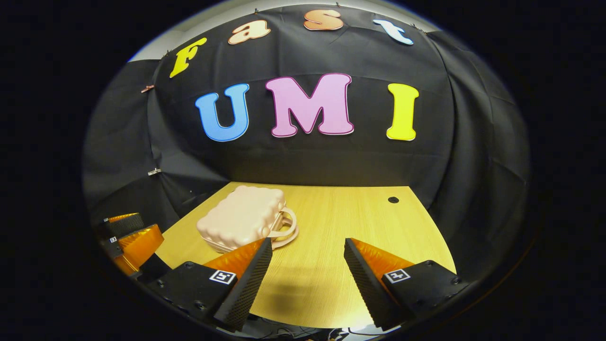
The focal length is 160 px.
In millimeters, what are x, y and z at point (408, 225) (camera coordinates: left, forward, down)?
(-406, 456, 221)

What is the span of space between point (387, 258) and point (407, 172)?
758 mm

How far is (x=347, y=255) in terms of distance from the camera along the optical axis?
126 mm

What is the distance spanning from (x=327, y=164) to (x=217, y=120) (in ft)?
2.018

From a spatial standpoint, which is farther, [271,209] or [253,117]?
[253,117]

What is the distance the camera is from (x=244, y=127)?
2.128 feet

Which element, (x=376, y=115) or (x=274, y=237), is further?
(x=376, y=115)

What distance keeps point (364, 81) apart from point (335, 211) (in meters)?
0.639

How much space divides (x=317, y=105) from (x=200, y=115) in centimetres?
60.8

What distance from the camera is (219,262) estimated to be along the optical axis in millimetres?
86

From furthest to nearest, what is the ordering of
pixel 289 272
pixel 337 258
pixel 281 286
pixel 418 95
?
pixel 418 95
pixel 337 258
pixel 289 272
pixel 281 286

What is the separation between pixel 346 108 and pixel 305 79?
220mm

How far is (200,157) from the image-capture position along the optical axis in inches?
31.43

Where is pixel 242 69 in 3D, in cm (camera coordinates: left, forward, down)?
(27.9, 49.1, -54.7)

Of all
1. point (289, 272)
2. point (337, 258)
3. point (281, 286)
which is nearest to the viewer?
point (281, 286)

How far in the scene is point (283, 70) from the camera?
1.626 feet

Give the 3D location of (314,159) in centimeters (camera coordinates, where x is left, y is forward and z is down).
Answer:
(-5.2, 71.9, -8.6)

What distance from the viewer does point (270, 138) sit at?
2.228 feet

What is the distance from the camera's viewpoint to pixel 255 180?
889 millimetres

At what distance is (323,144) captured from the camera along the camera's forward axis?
0.665 meters

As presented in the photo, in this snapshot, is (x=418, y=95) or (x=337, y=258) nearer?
(x=337, y=258)

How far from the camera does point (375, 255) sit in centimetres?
9.9

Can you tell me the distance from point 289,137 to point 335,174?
0.306 meters
